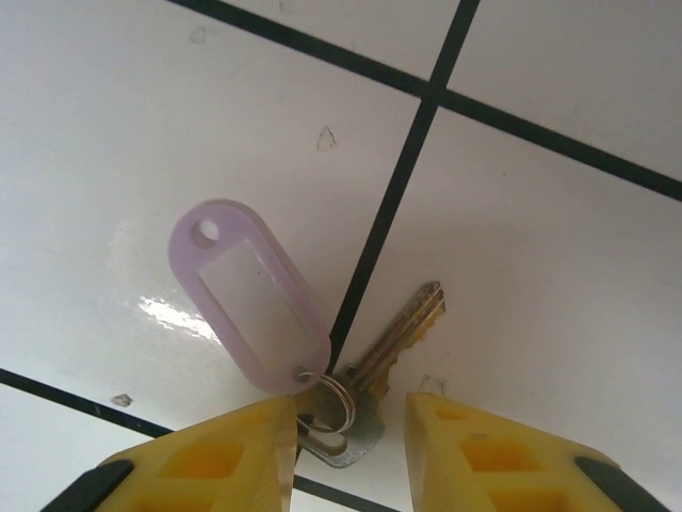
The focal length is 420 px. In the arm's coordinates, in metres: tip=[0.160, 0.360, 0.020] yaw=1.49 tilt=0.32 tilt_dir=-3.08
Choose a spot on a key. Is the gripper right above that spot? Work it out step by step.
Key: pixel (366, 379)
Spot straight below the gripper: (351, 395)
Gap right in the picture ≈ 0.004 m
Gap up in the picture ≈ 0.004 m
Picture right, in the arm's axes = (cos(yaw), sin(yaw)) = (cos(1.49), sin(1.49)) = (0.081, 0.997)
Picture up, in the arm's axes = (-sin(yaw), cos(yaw)) = (-0.997, 0.081)
Move = gap right × picture right + gap up × picture up = 0.004 × (0.081, 0.997) + 0.004 × (-0.997, 0.081) = (-0.004, 0.004) m
New position = tip + move = (0.160, 0.360) + (-0.004, 0.004) = (0.156, 0.364) m
Distance to move = √((-0.004)² + 0.004²) = 0.006 m
Lined up (within 0.02 m)? 0.006 < 0.02, so yes
